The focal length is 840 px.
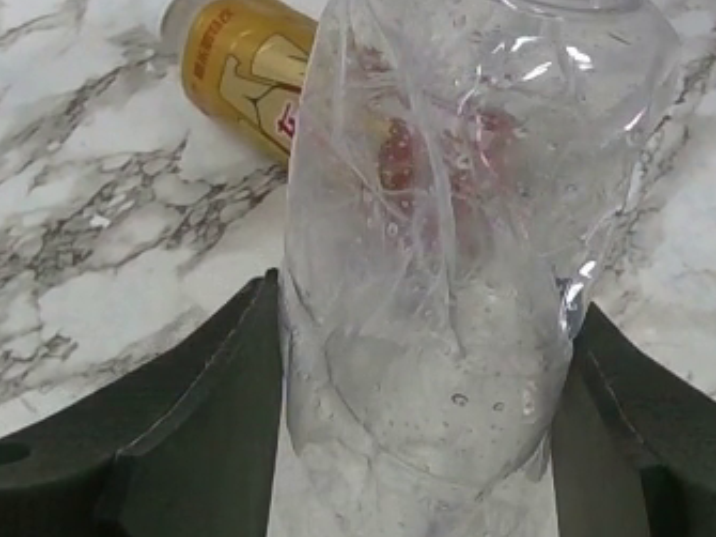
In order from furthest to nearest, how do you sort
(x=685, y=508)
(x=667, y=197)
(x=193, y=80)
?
1. (x=667, y=197)
2. (x=193, y=80)
3. (x=685, y=508)

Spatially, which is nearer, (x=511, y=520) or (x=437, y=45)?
(x=437, y=45)

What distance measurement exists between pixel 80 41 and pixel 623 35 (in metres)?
0.389

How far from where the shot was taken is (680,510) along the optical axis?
0.061 m

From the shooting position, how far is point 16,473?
73mm

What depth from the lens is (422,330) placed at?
0.108m

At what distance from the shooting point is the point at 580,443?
0.105 meters

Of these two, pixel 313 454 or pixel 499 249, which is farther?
pixel 313 454

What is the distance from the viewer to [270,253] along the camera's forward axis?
38.0 centimetres

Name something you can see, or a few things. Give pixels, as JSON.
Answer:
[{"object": "clear empty bottle", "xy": [481, 163]}, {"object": "red label", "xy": [291, 123]}]

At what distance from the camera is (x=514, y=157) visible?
9.6 centimetres

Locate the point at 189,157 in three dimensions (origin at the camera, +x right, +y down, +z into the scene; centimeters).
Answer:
(-7.8, -5.3, 40.1)

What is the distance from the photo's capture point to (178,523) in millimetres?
89

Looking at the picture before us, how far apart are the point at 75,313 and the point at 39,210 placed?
0.178 ft

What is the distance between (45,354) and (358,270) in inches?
11.12

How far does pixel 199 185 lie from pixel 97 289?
0.211 feet

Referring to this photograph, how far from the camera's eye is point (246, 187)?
394 millimetres

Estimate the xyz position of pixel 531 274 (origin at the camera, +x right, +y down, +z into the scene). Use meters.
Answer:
(0.022, 0.001, 0.104)
